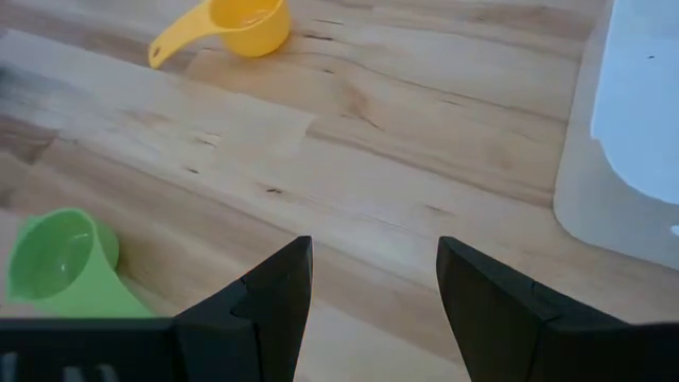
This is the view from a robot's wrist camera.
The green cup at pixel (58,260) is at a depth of 259 millimeters.
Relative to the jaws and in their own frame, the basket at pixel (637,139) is 189 millimeters right, 9 millimeters up and 136 millimeters forward.
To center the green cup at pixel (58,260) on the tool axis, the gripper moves 228 millimeters left and 82 millimeters down.
